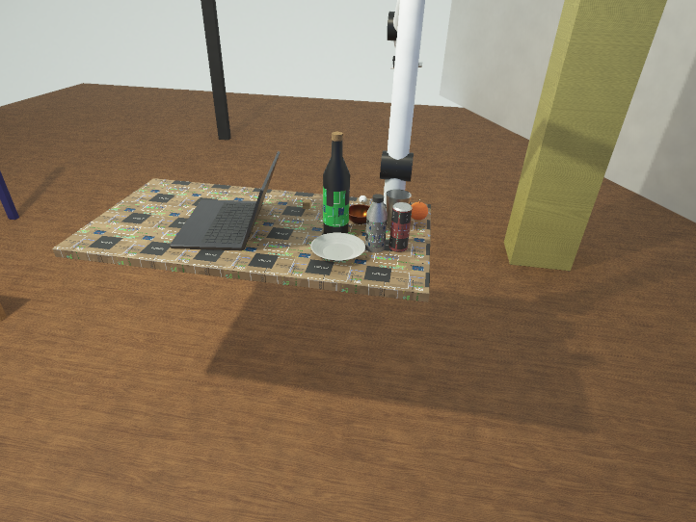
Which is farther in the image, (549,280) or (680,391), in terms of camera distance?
(549,280)

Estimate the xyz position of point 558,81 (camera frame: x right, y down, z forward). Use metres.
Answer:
(0.902, -0.770, 1.892)

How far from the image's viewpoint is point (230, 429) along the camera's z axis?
4.831ft

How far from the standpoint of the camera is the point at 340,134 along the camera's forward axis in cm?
116.3

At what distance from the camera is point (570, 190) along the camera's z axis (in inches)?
83.74

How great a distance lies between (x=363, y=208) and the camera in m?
1.416

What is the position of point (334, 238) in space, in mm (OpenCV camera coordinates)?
(-38, -66, 1275)

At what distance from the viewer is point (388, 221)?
1.348m

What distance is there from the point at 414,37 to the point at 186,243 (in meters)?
0.846

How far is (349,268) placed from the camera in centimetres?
116.9

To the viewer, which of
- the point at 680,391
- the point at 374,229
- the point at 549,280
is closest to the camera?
the point at 374,229

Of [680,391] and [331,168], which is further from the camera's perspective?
[680,391]

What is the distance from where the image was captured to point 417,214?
1.385 meters

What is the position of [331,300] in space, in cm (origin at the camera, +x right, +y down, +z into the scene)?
(-8.0, 18.8, 207.8)

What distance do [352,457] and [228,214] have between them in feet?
2.836

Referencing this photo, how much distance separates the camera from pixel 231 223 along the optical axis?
133.3cm

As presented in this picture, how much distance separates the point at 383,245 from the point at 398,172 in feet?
0.840

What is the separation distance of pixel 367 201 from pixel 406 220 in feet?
1.189

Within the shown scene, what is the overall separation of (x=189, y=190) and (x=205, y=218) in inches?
10.53

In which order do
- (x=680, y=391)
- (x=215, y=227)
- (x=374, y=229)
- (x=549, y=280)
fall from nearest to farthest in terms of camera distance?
(x=374, y=229)
(x=215, y=227)
(x=680, y=391)
(x=549, y=280)

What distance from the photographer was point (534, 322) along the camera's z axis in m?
1.991

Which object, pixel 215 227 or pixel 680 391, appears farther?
pixel 680 391

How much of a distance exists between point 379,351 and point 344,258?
2.377ft
